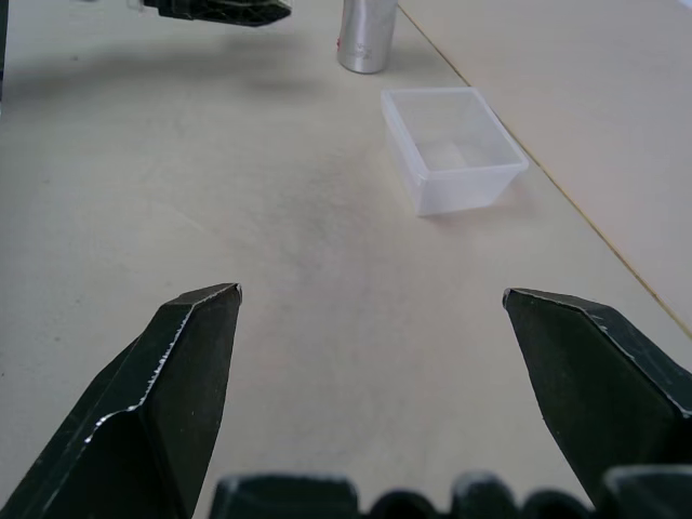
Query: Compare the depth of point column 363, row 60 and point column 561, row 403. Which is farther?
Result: Point column 363, row 60 is further away.
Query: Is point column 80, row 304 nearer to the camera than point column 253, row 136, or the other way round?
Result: Point column 80, row 304 is closer to the camera.
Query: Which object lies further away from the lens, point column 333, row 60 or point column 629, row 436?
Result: Point column 333, row 60 is the more distant one.
